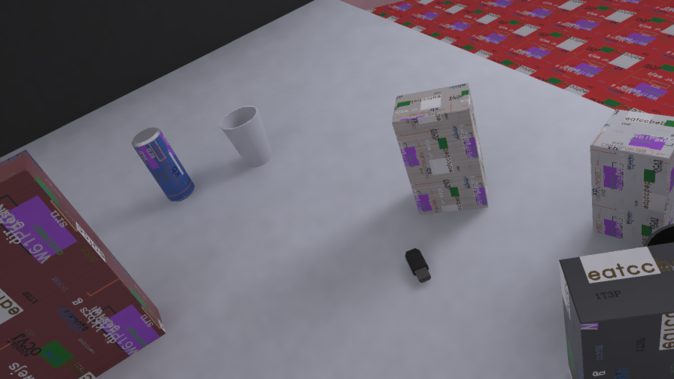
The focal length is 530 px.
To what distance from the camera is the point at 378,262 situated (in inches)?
27.51

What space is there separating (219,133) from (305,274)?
509 mm

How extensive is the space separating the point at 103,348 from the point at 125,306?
67mm

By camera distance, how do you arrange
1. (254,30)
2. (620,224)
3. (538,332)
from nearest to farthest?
(538,332), (620,224), (254,30)

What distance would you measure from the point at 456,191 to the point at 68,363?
543 mm

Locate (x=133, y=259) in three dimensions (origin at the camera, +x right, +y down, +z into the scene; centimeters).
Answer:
(-33.5, 11.5, 87.9)

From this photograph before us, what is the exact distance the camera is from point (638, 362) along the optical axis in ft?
1.281

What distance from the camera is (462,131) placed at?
0.641 m

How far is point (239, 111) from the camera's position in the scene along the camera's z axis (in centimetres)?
96.9

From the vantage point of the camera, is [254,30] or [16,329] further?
[254,30]

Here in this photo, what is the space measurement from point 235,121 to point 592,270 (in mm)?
712

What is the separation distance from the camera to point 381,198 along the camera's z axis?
79.6cm

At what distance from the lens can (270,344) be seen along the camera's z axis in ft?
2.138

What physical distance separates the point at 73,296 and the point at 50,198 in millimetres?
133

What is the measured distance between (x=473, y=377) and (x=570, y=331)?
0.457 feet

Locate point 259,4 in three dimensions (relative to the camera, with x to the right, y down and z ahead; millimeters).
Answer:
(-224, -531, 1532)

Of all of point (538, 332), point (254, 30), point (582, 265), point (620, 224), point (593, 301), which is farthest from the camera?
point (254, 30)

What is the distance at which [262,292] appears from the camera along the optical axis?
0.725 m

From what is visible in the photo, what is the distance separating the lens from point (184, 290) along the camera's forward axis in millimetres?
778

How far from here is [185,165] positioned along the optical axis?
1068 mm

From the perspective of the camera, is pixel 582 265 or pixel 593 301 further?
pixel 582 265

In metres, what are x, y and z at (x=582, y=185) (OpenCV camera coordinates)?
(0.318, -0.005, 0.690)
